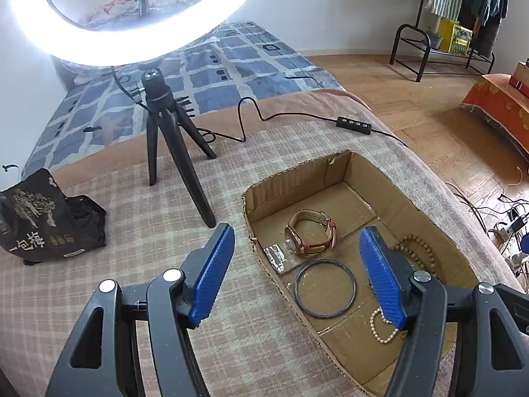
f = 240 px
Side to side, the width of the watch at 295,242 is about 0.059 m.
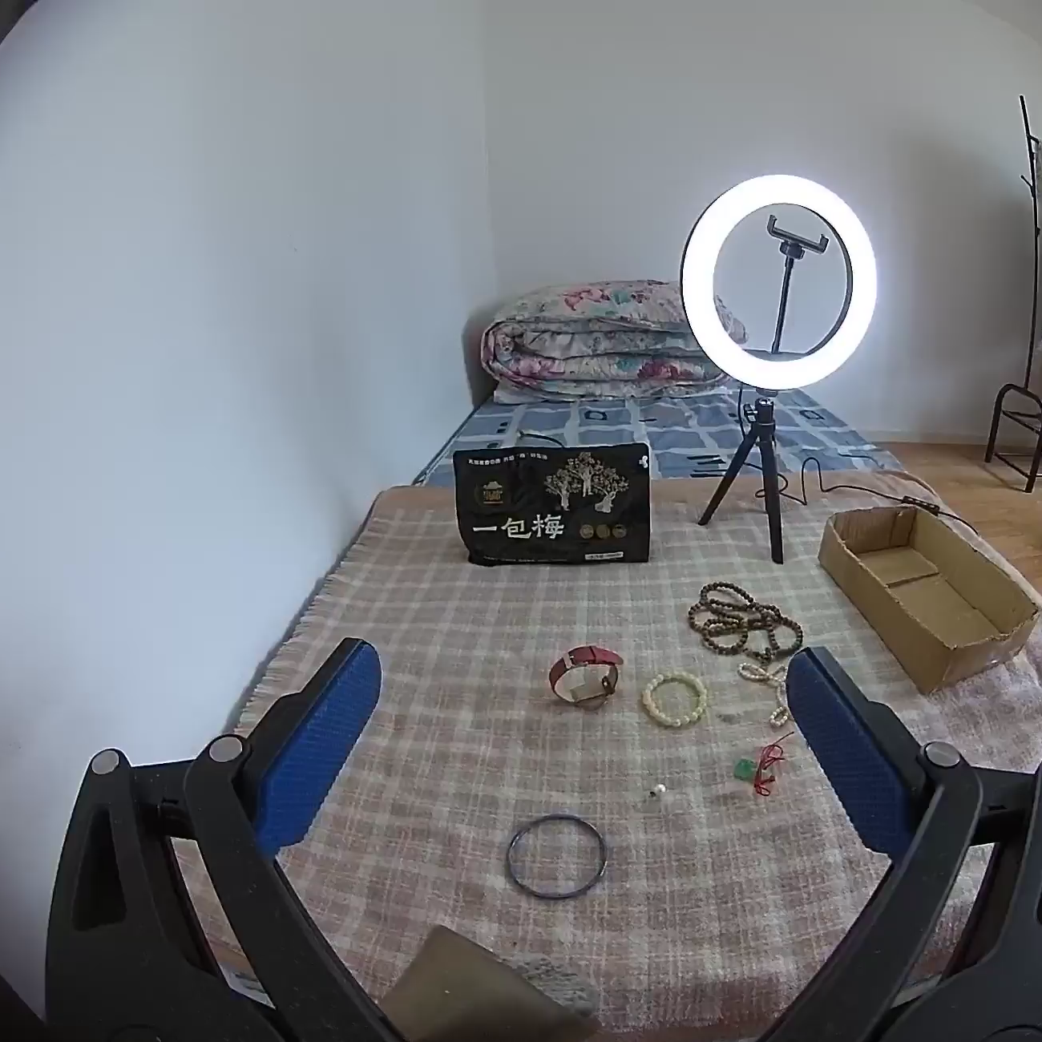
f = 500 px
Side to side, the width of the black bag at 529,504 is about 0.142 m.
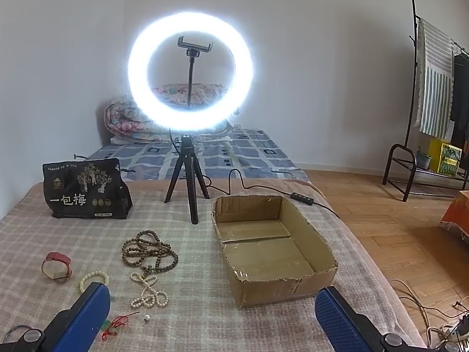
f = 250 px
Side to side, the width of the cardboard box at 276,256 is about 0.180 m.
